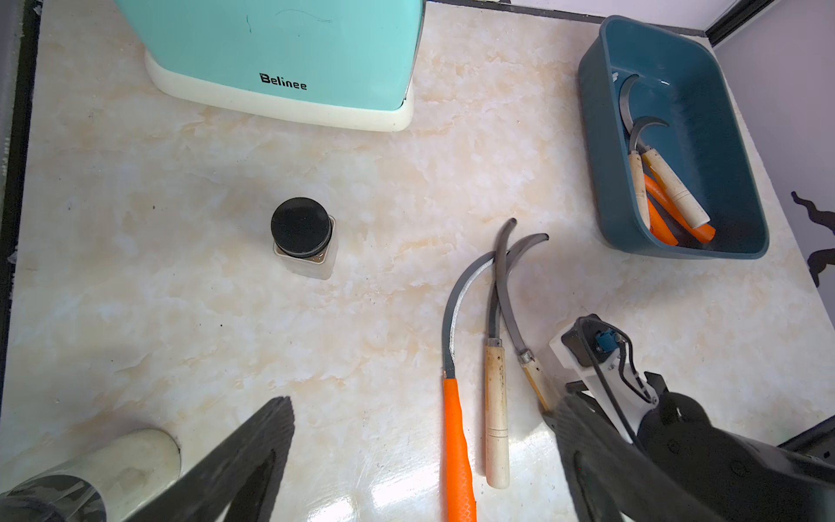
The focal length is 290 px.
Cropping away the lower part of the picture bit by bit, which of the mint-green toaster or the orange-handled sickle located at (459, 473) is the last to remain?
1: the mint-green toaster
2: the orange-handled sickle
1
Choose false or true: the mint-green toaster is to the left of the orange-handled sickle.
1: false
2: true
2
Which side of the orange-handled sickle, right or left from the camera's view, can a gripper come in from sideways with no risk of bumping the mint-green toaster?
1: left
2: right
2
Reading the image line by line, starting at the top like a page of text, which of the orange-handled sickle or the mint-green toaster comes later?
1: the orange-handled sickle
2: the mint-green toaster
1
